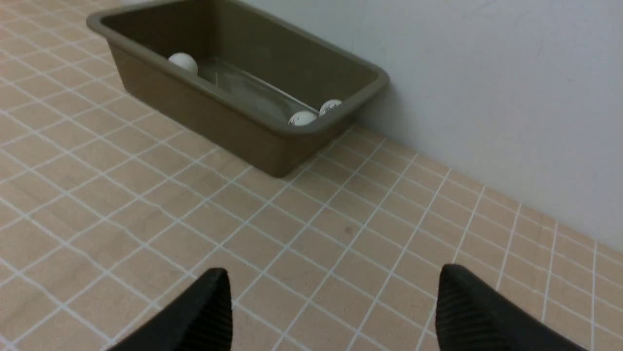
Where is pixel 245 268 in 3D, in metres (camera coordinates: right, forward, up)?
(-0.066, 0.386, -0.074)

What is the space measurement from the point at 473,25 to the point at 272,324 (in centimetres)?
38.6

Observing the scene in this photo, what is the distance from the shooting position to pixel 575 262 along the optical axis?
502mm

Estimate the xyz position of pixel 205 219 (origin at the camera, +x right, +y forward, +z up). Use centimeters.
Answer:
(-10.9, 41.9, -3.4)

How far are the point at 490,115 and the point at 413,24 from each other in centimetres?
14.4

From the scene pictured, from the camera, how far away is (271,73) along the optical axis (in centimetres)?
63.2

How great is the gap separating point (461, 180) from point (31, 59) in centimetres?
56.5

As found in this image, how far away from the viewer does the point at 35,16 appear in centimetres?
63.9

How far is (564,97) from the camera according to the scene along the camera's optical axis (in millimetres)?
486

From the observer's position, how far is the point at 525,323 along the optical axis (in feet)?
0.28

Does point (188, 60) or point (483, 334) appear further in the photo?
point (188, 60)

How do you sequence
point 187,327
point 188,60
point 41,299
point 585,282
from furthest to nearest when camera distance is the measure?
point 188,60 > point 585,282 > point 41,299 > point 187,327

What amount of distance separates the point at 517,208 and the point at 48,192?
0.52 meters

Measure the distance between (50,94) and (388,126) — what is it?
0.42m

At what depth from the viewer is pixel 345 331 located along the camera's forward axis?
36.2 cm

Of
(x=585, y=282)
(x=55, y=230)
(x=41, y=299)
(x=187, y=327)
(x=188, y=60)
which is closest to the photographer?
(x=187, y=327)

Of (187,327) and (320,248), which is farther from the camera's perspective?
(320,248)

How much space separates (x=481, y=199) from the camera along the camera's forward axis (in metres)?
0.55

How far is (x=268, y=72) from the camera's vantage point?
63.5cm

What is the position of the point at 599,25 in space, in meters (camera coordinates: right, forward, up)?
(0.276, 0.439, 0.157)

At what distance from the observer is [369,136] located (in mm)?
604

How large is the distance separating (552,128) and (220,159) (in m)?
0.38
